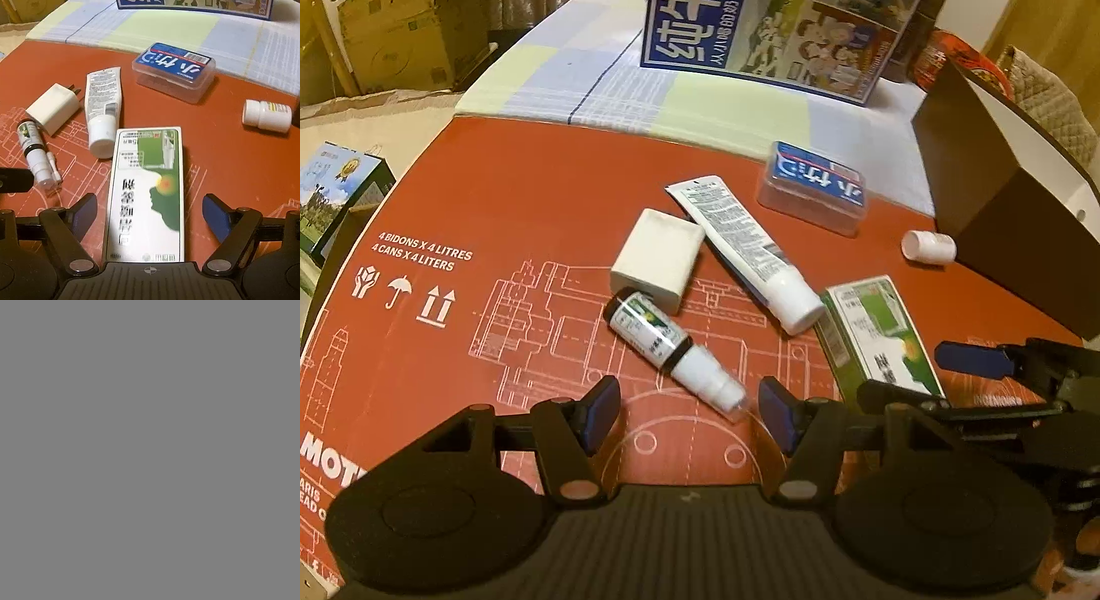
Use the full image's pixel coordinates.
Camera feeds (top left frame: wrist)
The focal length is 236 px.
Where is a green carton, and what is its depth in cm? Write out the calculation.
Pixel: (147, 194)
Opposite edges: (108, 195), (183, 195)
Span in the image = 183 - 108 = 75 px
Actual span ~ 5.4 cm
Distance from the camera = focal length * actual span / span in the image = 236 * 5.4 / 75 = 17.0 cm
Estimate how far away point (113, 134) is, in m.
0.205
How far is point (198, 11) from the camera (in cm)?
35.4
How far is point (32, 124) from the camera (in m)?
0.231
